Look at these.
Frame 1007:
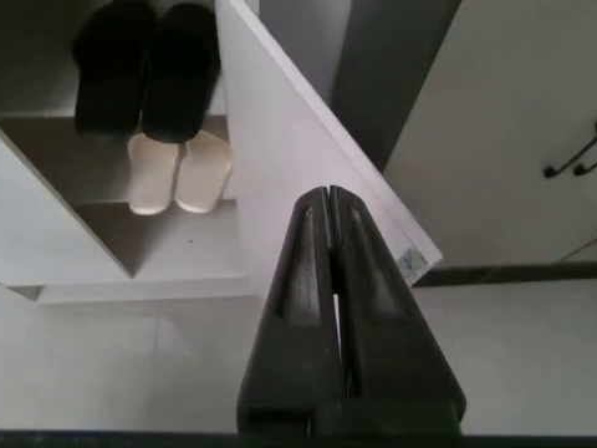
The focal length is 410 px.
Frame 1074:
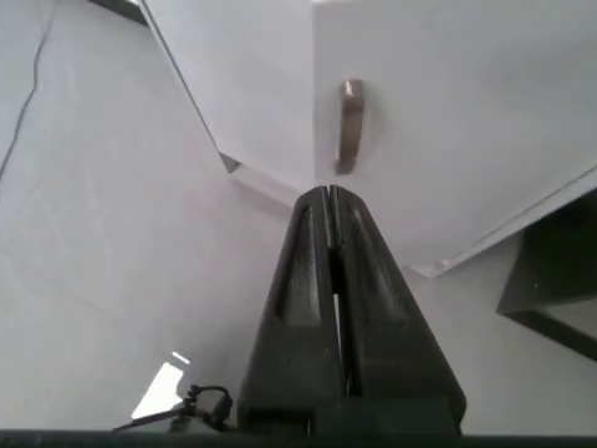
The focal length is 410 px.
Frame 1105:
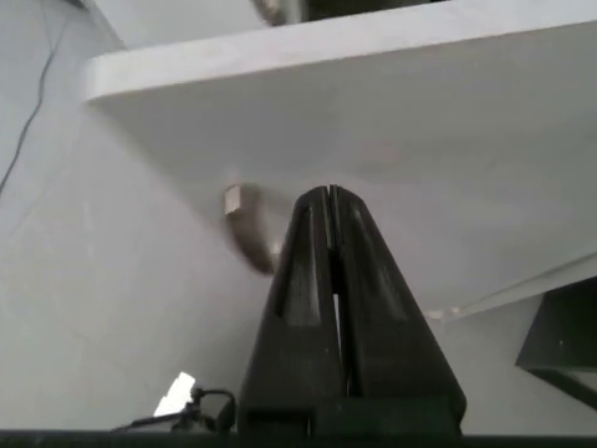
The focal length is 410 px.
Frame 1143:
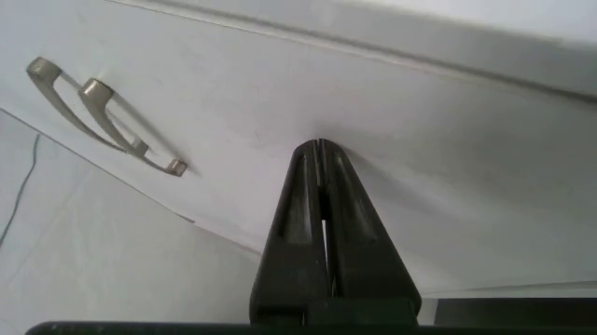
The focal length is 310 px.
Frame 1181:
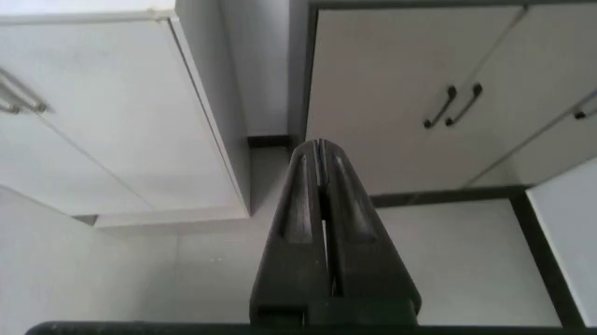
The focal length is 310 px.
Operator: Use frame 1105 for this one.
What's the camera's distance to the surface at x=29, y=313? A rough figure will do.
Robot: 38 inches
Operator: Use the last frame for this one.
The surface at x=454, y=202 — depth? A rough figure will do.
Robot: 48 inches
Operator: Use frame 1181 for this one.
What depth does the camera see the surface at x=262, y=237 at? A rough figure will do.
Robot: 41 inches
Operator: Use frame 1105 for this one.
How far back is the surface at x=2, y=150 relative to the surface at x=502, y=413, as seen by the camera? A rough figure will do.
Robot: 16 inches
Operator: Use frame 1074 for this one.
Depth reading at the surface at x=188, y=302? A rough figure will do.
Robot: 38 inches
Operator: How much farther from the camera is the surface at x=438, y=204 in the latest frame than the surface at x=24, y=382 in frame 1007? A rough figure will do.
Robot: 10 inches
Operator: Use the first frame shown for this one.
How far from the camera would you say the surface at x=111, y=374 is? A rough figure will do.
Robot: 37 inches
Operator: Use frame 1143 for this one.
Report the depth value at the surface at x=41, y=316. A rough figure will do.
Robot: 33 inches
